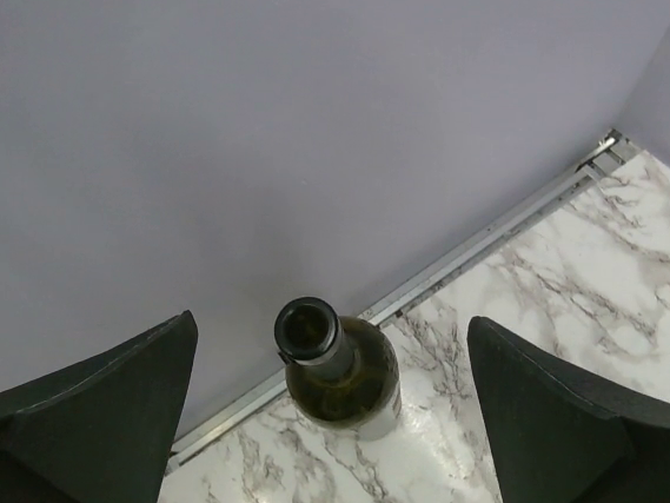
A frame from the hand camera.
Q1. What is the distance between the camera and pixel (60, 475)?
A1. Roughly 81mm

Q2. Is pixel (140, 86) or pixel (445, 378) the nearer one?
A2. Pixel (140, 86)

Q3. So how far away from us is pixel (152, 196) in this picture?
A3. Roughly 234mm

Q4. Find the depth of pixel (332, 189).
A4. Roughly 318mm

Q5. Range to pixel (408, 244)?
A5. Roughly 465mm

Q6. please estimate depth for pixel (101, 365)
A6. Roughly 100mm

